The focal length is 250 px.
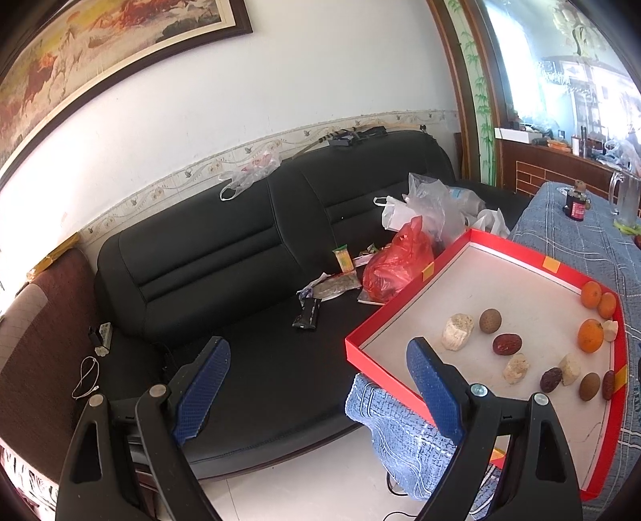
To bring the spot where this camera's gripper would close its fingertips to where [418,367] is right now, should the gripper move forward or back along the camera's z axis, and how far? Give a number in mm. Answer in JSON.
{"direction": "back", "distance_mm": 33}

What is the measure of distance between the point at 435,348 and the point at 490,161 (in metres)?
1.58

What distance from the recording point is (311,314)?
30.58 inches

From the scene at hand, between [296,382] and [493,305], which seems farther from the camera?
[296,382]

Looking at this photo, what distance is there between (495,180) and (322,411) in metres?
1.54

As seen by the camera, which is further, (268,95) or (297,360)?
(268,95)

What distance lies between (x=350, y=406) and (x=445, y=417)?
0.723ft

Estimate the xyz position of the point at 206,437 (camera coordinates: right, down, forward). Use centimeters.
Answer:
(-29.3, 43.9, 49.5)

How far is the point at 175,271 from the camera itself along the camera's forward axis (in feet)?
2.72

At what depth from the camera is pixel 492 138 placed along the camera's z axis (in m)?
1.05

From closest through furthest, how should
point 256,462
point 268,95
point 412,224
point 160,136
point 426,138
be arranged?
point 256,462, point 412,224, point 160,136, point 268,95, point 426,138

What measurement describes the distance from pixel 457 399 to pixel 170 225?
984 millimetres

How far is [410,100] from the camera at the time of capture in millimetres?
1188

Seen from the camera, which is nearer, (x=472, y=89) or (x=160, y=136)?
(x=160, y=136)

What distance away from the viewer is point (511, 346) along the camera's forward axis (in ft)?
0.50

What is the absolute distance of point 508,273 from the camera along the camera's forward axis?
247 millimetres

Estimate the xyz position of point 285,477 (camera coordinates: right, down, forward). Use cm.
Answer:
(-11.3, 72.2, 63.7)

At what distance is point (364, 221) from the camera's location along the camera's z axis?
99.8 cm

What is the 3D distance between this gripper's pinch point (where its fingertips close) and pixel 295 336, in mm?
648

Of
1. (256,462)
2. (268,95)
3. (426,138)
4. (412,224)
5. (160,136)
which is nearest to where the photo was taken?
(256,462)

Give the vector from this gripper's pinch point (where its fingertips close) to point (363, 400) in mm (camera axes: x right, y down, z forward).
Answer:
(47, 98, 97)

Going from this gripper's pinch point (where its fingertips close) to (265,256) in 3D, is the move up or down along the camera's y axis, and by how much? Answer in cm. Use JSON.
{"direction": "up", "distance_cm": 9.1}

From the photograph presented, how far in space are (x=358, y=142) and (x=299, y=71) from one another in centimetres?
48.4

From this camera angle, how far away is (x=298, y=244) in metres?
0.93

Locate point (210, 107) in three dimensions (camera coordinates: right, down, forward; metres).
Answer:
(-0.483, -0.735, 0.855)

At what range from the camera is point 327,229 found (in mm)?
962

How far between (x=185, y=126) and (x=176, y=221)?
0.46 m
